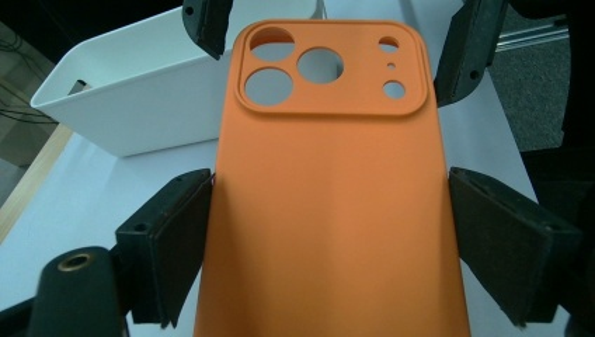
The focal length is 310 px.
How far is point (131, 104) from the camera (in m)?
0.264
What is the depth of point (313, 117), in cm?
9.5
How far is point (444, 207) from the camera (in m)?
0.085
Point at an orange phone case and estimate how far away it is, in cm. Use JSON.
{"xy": [331, 254], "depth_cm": 8.1}
